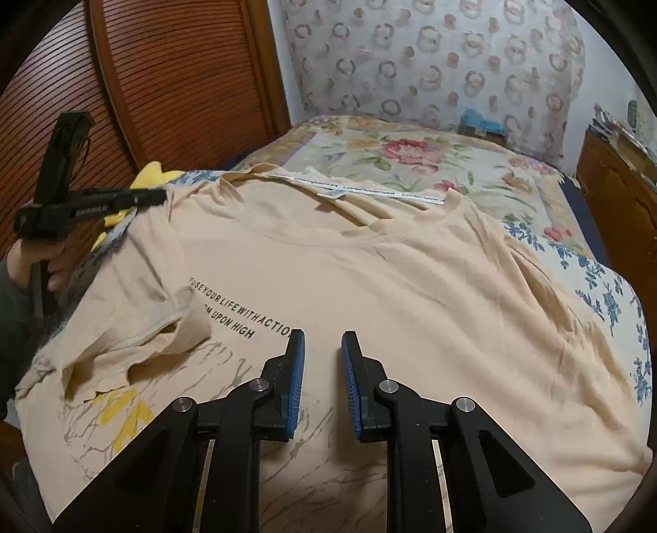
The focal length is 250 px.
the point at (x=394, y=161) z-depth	83.8 cm
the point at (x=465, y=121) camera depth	130.4 cm
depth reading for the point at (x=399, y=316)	14.1 cm
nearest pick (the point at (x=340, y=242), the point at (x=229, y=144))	The point at (x=340, y=242)
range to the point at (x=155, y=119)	59.0 cm
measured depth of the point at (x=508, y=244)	15.9 cm
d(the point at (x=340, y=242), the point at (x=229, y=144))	98.6 cm
